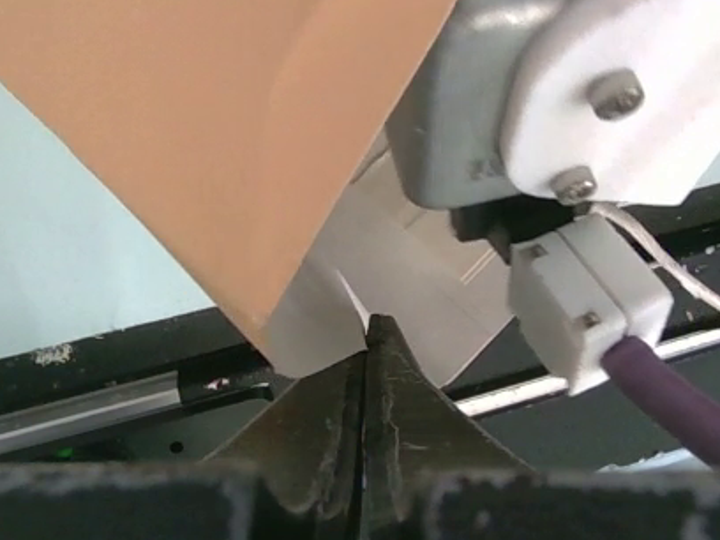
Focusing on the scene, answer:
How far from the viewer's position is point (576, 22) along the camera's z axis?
76mm

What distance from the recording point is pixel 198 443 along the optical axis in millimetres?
373

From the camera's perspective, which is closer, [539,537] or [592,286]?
[539,537]

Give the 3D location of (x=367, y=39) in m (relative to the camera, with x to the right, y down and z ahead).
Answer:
(0.001, -0.026, 0.086)

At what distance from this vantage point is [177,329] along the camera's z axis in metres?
0.366

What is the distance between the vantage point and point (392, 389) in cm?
10.2

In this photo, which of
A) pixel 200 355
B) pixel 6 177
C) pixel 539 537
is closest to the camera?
pixel 539 537

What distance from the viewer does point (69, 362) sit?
1.191 feet

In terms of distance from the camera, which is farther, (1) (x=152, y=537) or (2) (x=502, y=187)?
(2) (x=502, y=187)

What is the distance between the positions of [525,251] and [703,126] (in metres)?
0.030

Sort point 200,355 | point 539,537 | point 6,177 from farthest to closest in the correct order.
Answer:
point 200,355 > point 6,177 > point 539,537

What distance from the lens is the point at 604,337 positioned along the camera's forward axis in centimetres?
10.4

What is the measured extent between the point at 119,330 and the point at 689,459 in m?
0.329

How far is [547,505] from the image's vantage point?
0.108 feet

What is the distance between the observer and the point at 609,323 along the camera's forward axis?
0.340 feet

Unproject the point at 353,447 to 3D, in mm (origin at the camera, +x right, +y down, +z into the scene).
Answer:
(-1, 20, 88)

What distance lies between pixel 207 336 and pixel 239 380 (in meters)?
0.026

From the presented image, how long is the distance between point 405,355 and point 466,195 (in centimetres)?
3.0

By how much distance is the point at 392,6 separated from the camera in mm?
83

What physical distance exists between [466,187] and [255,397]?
290 millimetres

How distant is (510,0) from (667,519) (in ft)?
0.189

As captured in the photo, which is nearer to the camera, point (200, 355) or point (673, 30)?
point (673, 30)

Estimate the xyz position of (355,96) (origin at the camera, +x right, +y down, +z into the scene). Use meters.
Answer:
(0.000, -0.020, 0.088)
